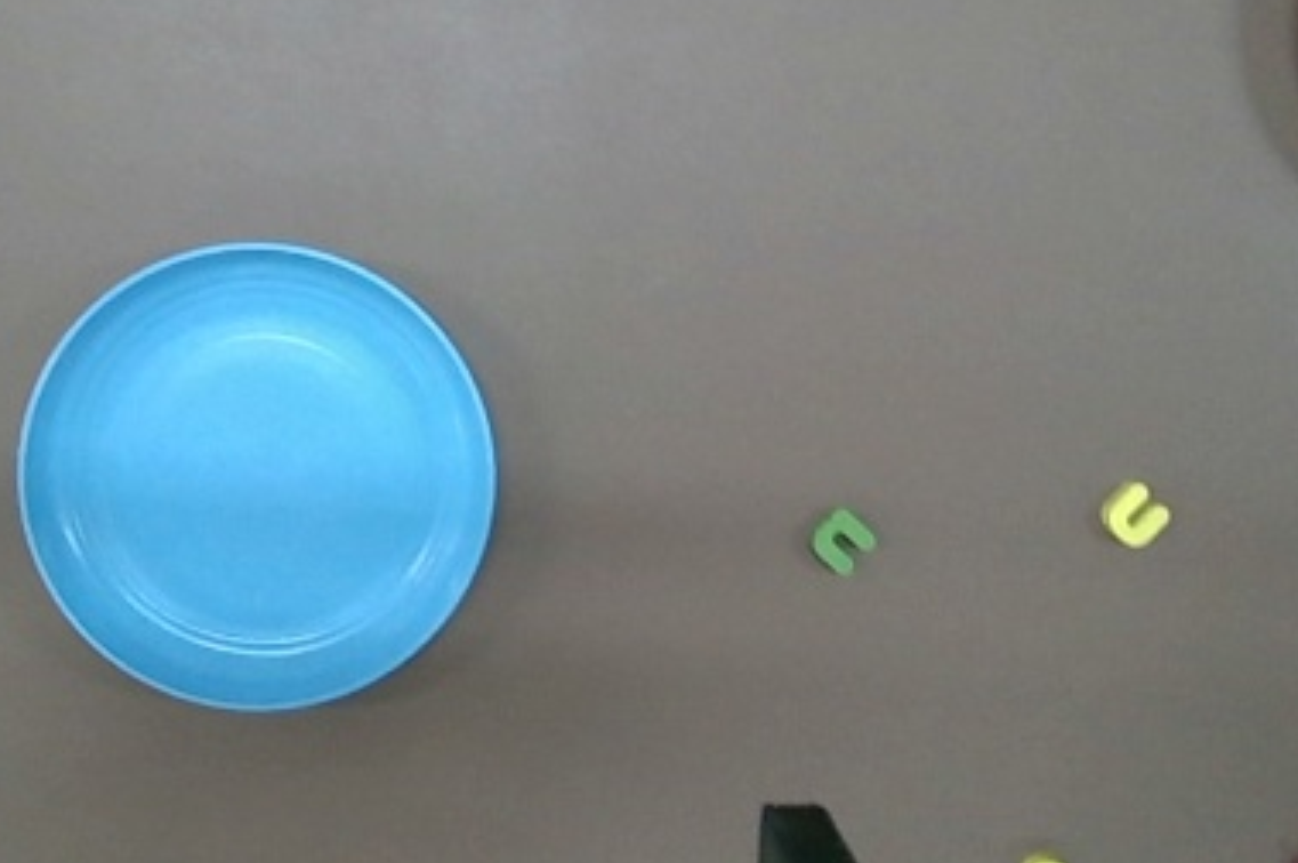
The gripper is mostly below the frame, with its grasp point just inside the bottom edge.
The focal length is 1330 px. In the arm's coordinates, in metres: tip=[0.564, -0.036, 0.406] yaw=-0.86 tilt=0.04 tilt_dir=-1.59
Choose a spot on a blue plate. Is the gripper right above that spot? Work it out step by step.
Blue plate: pixel (258, 467)
Going straight down, the gripper lands at: (405, 369)
Offset right in the image ≈ -0.064 m
Offset up in the image ≈ -0.041 m
Image right, in the arm's axes = (cos(yaw), sin(yaw)) = (cos(-0.86), sin(-0.86)) = (0.652, -0.758)
Image up, in the arm's axes = (-sin(yaw), cos(yaw)) = (0.758, 0.652)
Move = offset right · image right + offset up · image up = -0.064 · (0.652, -0.758) + (-0.041) · (0.758, 0.652) = (-0.073, 0.022) m
New position = tip + move = (0.564, -0.036) + (-0.073, 0.022) = (0.491, -0.014) m
Length of the move = √((-0.073)² + 0.022²) = 0.076 m
Lined up (within 0.02 m)? 0.076 ≥ 0.02, so no
